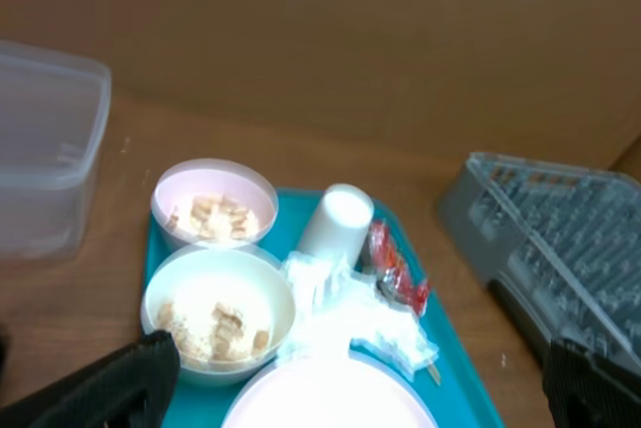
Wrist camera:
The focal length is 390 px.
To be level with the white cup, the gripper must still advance 274mm.
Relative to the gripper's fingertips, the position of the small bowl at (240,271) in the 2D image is higher.
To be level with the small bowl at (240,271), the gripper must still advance 224mm.
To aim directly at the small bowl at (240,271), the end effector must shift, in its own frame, down.
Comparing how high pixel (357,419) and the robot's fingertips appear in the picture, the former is lower.
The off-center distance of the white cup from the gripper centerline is 30mm left.
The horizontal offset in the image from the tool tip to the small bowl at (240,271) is 112mm left.
